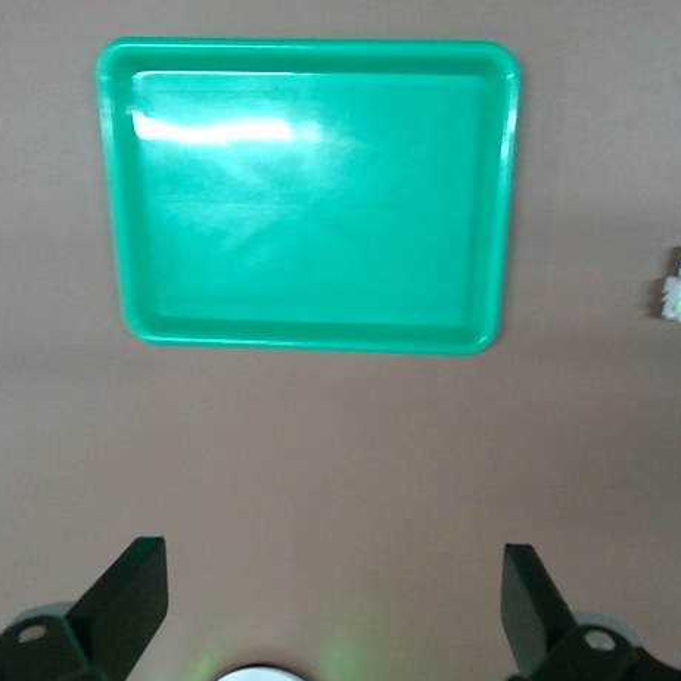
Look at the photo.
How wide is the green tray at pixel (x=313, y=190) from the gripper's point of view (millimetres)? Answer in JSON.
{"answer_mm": 338}
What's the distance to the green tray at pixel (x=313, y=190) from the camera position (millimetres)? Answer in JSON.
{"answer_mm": 496}
